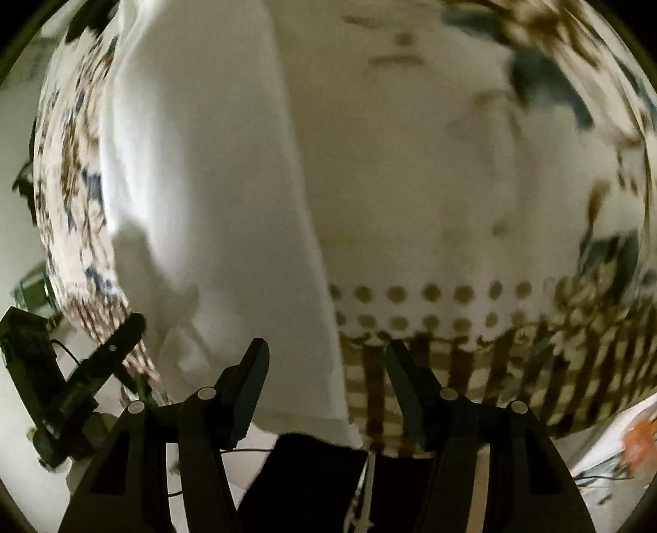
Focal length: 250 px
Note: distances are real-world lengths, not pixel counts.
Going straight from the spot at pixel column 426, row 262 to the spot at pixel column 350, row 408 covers 14.6 centimetres.
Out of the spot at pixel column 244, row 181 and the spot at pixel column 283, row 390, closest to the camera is the spot at pixel column 244, row 181.
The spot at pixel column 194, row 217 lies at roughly 18.3 centimetres from the camera.
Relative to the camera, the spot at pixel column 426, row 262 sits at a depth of 14.0 centimetres.
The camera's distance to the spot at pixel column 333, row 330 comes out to 17.6 centimetres.
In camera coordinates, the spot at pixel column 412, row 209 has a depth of 13.3 centimetres.
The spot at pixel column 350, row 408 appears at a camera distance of 19.9 centimetres.
